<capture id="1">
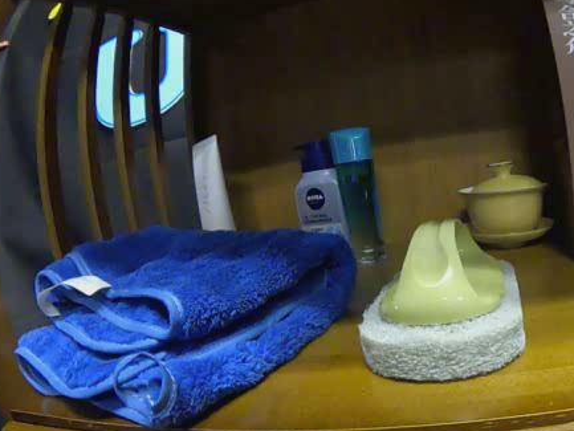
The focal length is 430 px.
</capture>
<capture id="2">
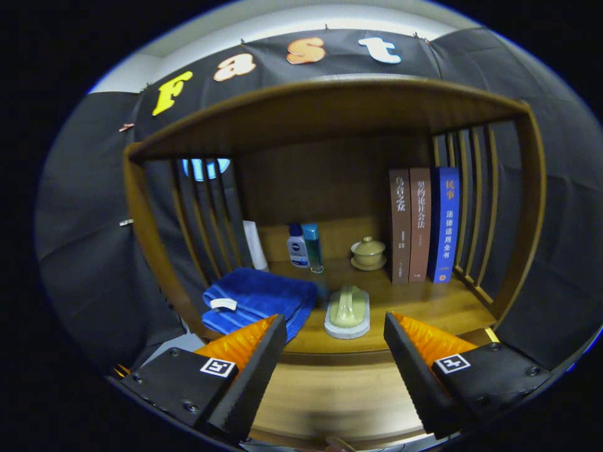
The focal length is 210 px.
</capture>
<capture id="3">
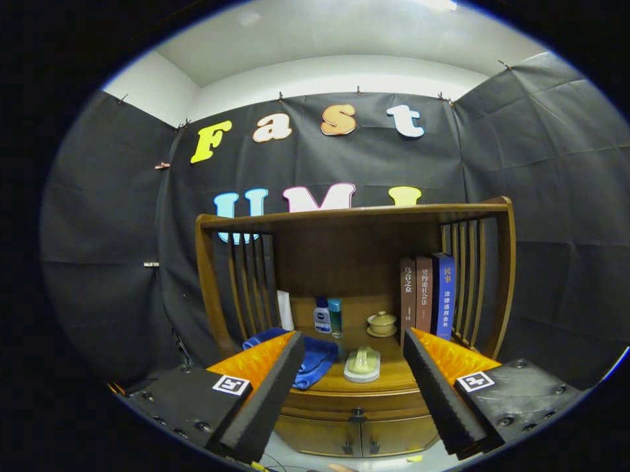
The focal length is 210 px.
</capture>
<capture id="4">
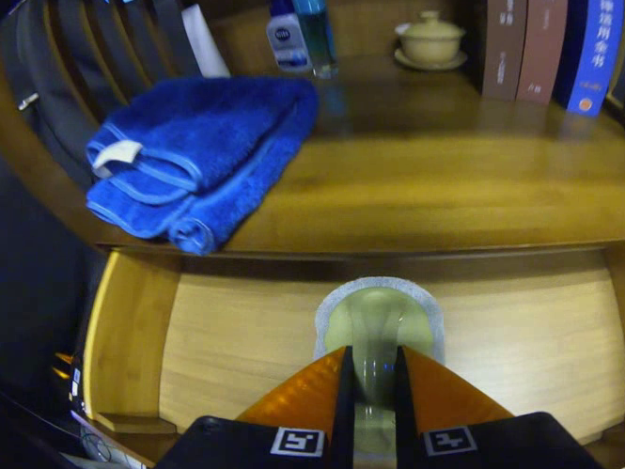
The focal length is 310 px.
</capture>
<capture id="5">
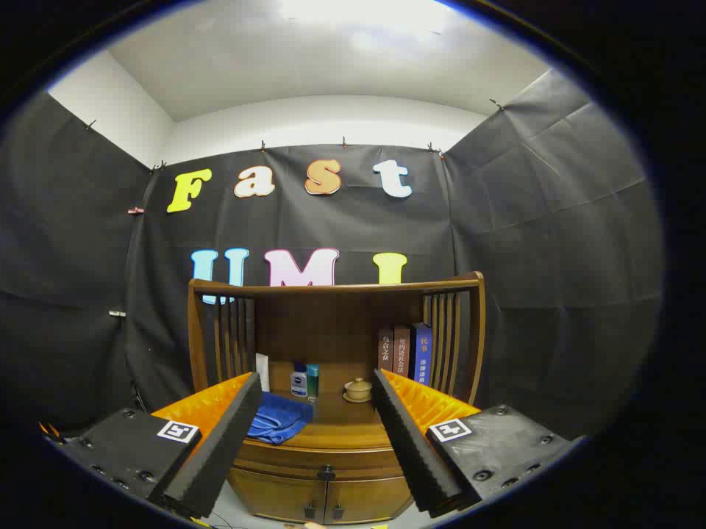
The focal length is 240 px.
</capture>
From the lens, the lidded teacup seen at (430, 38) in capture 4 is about 23.4 cm away.
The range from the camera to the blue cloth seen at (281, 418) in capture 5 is 38.4 cm.
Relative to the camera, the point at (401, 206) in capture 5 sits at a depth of 122.8 cm.
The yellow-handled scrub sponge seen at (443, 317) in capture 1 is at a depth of 15.2 cm.
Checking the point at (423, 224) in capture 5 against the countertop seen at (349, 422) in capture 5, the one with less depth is the countertop seen at (349, 422) in capture 5.
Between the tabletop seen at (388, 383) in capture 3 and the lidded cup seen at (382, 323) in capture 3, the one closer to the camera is the tabletop.
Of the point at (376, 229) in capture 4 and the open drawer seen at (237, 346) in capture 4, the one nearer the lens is the point at (376, 229) in capture 4.
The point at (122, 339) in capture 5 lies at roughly 76.2 cm from the camera.
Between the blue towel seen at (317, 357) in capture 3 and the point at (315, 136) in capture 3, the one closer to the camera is the blue towel seen at (317, 357) in capture 3.
